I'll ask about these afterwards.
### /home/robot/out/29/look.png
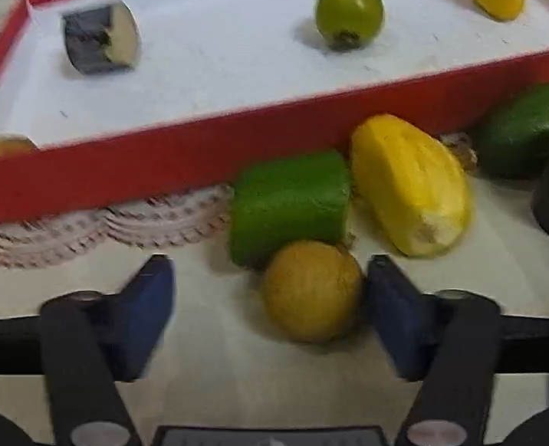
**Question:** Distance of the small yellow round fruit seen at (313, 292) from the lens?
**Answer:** Approximately 6.1 inches.

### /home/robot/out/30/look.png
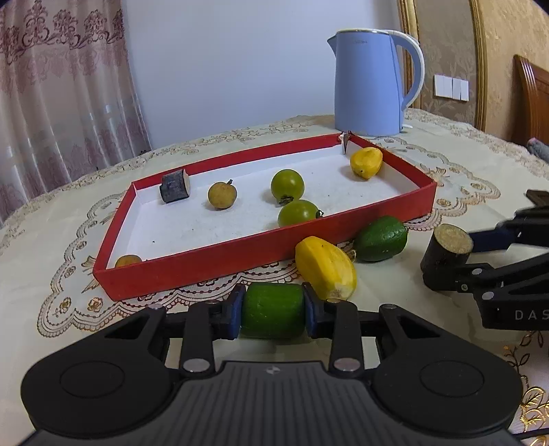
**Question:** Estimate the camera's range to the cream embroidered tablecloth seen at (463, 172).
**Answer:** Approximately 12.3 inches.

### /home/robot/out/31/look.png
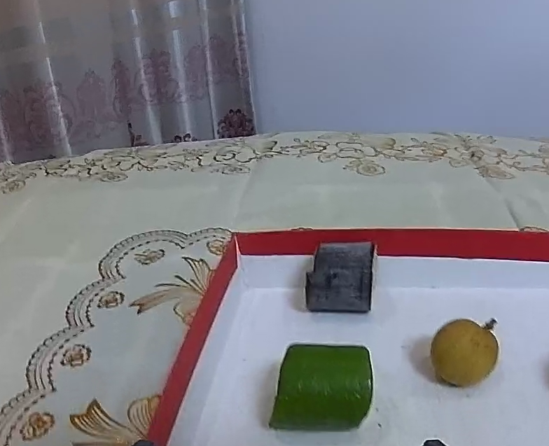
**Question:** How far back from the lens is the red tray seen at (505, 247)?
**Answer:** Approximately 10.8 inches.

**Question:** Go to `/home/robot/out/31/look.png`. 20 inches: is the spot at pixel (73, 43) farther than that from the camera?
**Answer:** Yep.

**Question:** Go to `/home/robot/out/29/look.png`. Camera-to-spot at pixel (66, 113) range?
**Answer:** Approximately 10.5 inches.

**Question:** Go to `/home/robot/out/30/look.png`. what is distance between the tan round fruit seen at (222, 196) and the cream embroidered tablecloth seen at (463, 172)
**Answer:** Approximately 14.0 inches.

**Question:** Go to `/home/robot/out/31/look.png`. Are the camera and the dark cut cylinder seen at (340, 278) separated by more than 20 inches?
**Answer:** Nope.

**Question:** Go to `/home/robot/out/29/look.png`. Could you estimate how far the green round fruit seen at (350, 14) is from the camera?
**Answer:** Approximately 10.2 inches.

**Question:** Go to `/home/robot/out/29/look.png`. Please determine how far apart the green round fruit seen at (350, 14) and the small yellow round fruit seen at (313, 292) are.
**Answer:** Approximately 6.3 inches.

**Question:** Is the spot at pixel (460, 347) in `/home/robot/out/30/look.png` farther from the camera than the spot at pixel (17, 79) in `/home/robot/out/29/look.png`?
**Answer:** Nope.

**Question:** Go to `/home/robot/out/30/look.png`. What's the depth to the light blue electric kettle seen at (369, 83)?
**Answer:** Approximately 16.7 inches.

